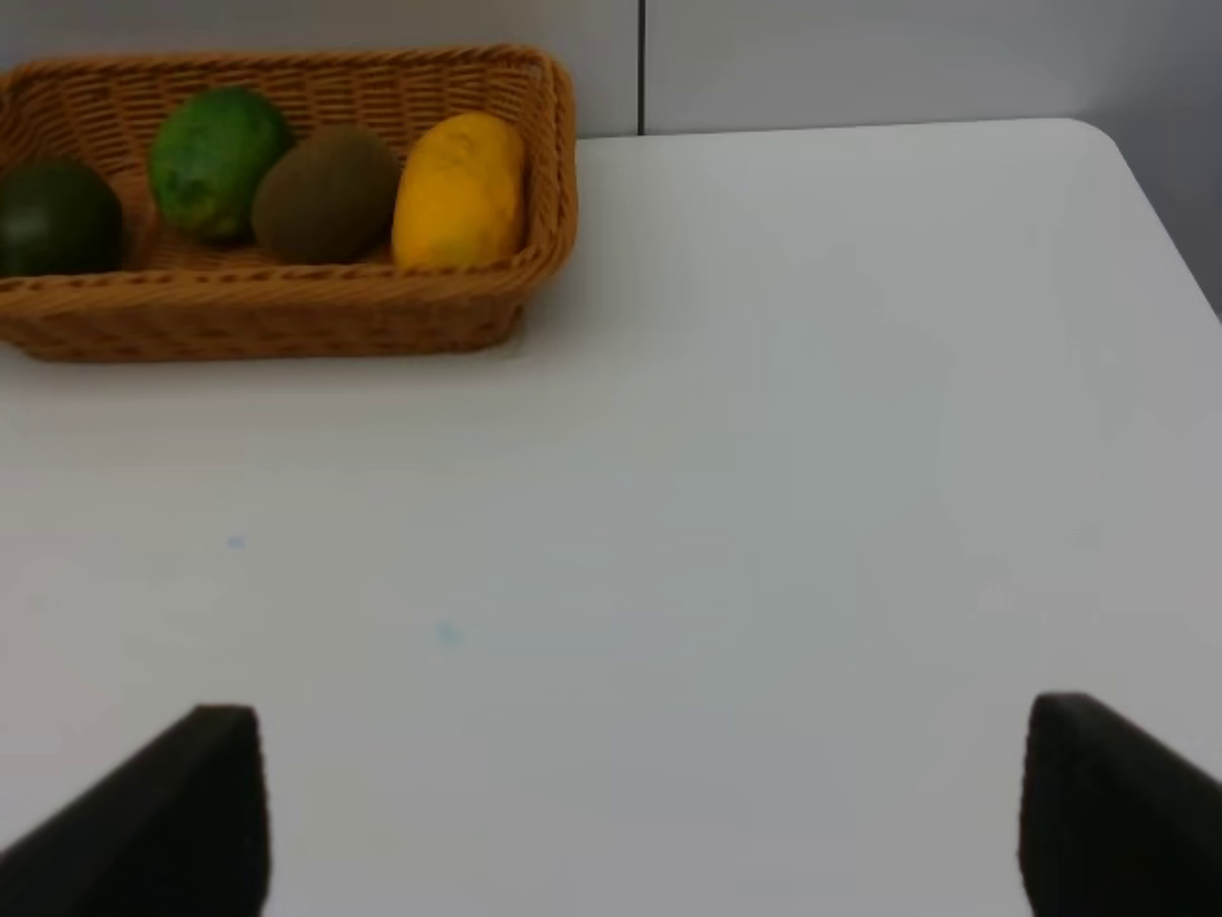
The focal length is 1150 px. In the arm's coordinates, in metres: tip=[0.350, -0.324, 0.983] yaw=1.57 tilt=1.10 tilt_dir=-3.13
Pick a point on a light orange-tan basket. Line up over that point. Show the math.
Light orange-tan basket: pixel (184, 300)
Going straight down, the gripper lands: below the picture
Offset right in the picture ≈ -0.181 m
Offset up in the picture ≈ 0.306 m
Picture right, in the arm's axes = (cos(yaw), sin(yaw)) = (cos(1.57), sin(1.57)) = (0.001, 1.000)
Picture up, in the arm's axes = (-sin(yaw), cos(yaw)) = (-1.000, 0.001)
Move = offset right · picture right + offset up · picture up = -0.181 · (0.001, 1.000) + 0.306 · (-1.000, 0.001) = (-0.306, -0.181) m
Goal = tip + move = (0.350, -0.324) + (-0.306, -0.181) = (0.044, -0.505) m
Length of the move = √((-0.306)² + (-0.181)²) = 0.356 m
Lined up already (within 0.02 m)? 0.356 ≥ 0.02, so no
